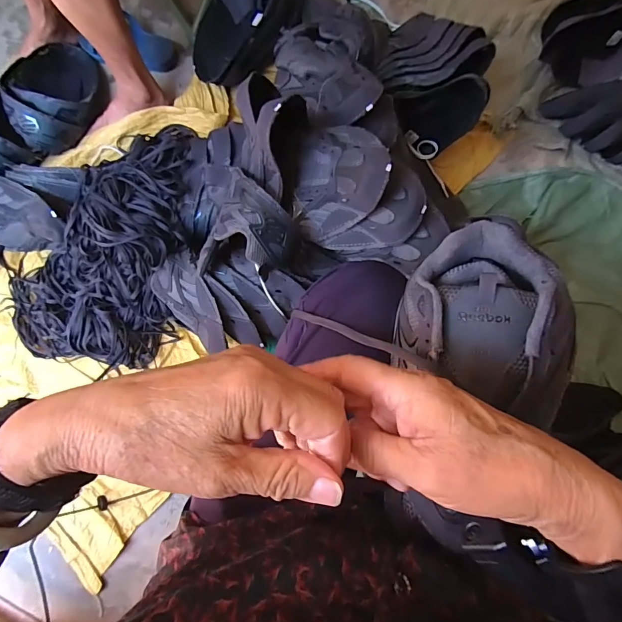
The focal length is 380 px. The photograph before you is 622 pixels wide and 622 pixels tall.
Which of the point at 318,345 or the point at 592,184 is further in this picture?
the point at 592,184

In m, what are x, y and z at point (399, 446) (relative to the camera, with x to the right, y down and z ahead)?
(0.045, 0.070, 0.196)

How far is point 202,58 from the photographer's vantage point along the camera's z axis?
83.6 cm

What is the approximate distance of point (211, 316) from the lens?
67.9 cm

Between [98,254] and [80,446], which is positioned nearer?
[80,446]

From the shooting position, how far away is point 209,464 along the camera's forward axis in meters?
0.160

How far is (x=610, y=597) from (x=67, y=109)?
44.10 inches

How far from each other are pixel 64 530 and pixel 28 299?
19.34 inches

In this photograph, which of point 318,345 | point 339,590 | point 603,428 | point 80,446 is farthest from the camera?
point 603,428

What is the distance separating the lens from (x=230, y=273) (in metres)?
0.690

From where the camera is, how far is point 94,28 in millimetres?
717

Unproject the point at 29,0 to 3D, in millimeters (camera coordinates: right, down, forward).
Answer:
(-614, -671, 840)

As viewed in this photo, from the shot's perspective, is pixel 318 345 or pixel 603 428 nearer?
pixel 318 345

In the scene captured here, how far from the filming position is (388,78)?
2.600 feet

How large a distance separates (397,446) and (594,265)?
0.860 meters

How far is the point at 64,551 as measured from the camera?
2.297 feet

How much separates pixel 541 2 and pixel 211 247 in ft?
3.205

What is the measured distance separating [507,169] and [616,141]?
0.198 meters

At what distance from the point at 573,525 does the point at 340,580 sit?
14.5 centimetres

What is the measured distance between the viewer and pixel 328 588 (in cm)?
23.6

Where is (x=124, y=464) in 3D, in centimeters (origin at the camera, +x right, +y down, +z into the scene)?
(-8.0, 6.5, 15.4)

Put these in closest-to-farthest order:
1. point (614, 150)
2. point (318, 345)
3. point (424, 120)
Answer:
1. point (318, 345)
2. point (424, 120)
3. point (614, 150)

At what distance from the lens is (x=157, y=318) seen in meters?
0.754
